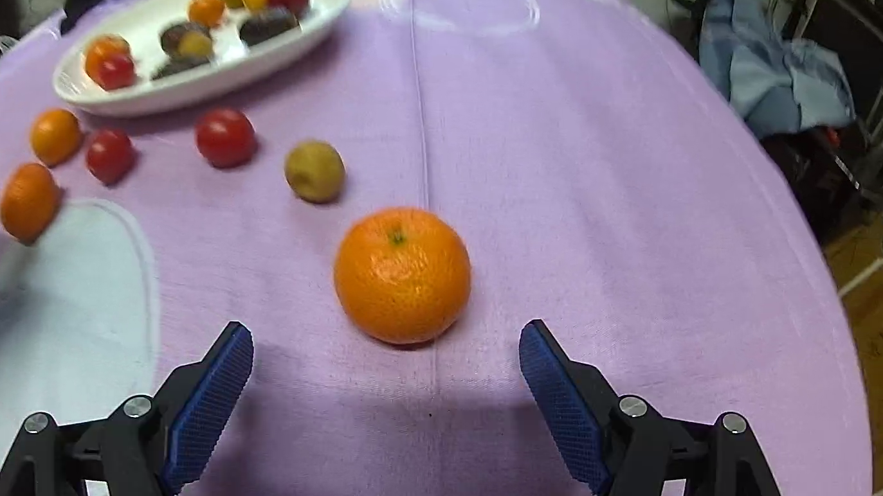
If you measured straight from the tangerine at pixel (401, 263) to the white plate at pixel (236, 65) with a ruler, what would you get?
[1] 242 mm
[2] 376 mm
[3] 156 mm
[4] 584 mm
[3] 156 mm
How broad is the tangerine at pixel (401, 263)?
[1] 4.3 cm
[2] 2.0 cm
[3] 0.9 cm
[1] 4.3 cm
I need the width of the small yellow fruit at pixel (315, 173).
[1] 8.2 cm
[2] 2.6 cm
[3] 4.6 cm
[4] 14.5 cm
[2] 2.6 cm
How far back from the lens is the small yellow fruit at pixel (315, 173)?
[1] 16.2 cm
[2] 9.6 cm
[1] 16.2 cm
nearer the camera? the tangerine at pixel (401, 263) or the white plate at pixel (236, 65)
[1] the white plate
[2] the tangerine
[2] the tangerine
